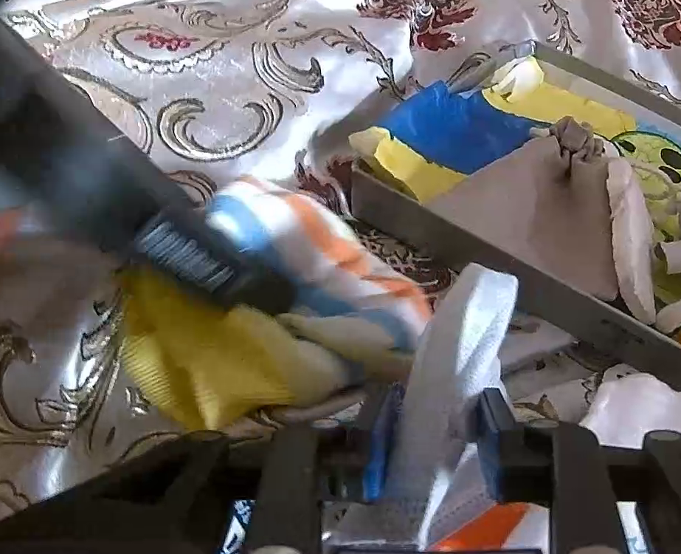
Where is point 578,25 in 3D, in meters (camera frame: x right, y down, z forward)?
(0.223, -0.246, 0.454)

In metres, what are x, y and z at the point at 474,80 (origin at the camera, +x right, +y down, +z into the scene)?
(0.106, -0.160, 0.417)

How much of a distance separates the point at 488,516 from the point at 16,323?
18.5cm

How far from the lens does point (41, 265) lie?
0.673 feet

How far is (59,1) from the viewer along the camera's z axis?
337 mm

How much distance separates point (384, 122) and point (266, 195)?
14.0 centimetres

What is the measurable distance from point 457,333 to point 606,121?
36.9 centimetres

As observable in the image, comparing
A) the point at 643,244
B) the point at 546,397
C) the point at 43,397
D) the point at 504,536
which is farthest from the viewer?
the point at 643,244

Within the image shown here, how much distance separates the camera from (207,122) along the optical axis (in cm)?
28.8

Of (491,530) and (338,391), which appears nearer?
(491,530)

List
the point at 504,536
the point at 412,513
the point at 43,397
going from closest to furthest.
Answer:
the point at 412,513, the point at 504,536, the point at 43,397

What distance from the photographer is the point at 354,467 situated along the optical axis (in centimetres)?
9.0

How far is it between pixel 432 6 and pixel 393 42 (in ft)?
0.44

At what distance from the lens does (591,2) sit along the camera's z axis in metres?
0.47

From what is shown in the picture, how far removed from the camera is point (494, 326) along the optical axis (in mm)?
128

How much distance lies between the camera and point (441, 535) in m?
0.14

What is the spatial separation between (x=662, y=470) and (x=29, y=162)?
131 mm

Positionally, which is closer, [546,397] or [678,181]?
[546,397]

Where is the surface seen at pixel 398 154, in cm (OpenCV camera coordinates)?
(3.2, -7.1, 31.3)

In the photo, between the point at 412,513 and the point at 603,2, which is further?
the point at 603,2

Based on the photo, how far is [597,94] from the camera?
1.370 feet

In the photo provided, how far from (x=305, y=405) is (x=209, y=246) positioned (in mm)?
76

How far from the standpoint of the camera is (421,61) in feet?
1.50
